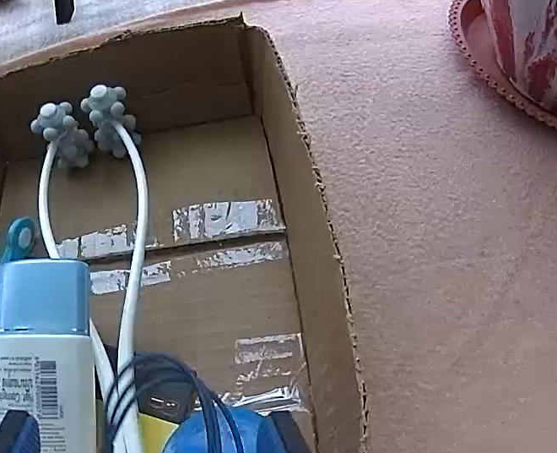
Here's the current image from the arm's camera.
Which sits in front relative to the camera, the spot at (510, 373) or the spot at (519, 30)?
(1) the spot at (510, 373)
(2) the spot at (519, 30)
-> (1)
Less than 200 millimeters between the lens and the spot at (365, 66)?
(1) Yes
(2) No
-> (2)
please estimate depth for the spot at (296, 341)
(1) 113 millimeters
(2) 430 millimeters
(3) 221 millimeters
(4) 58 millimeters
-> (3)
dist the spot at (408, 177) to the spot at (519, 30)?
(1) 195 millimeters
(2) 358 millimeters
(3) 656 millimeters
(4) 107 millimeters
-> (4)
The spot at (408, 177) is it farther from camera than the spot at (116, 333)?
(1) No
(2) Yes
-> (2)
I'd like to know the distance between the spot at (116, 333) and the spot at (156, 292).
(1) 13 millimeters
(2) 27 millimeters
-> (2)
